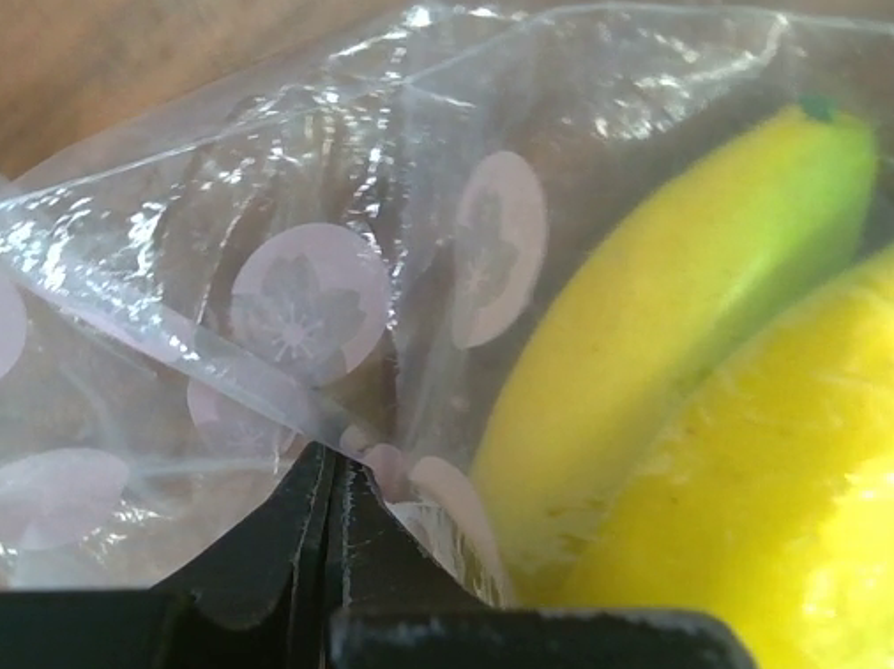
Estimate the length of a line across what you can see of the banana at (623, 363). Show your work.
Real size: about 6.9 cm
Edge pixels: (488, 511), (851, 115)
Size in pixels = sqrt((851 - 488)^2 + (511 - 115)^2) = 537 px
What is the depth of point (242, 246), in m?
0.118
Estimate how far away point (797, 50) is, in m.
0.090
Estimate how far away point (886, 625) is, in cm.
6.8
